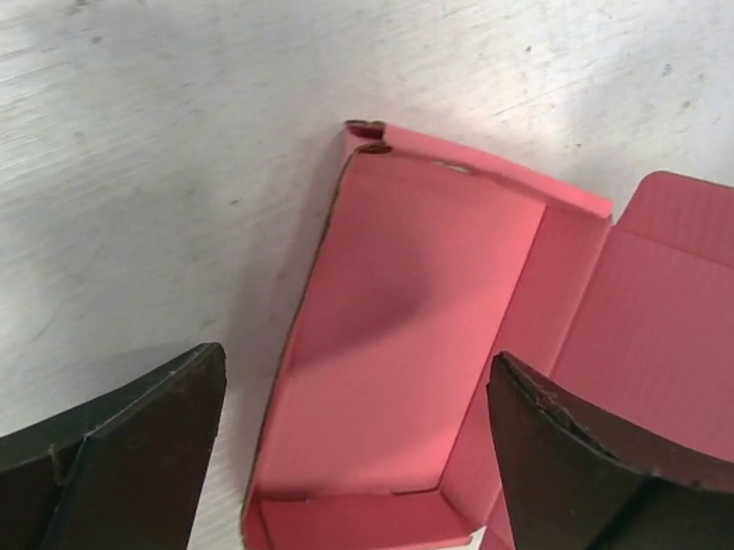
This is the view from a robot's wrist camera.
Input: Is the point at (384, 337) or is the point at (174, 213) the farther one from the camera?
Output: The point at (384, 337).
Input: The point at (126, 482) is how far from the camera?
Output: Around 9.2 cm.
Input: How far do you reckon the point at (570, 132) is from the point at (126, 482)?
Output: Around 16.0 cm.
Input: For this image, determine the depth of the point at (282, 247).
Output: Around 15.3 cm.
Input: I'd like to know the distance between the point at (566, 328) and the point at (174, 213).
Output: Around 12.2 cm.
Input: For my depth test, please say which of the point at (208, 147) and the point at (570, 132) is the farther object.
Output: The point at (570, 132).
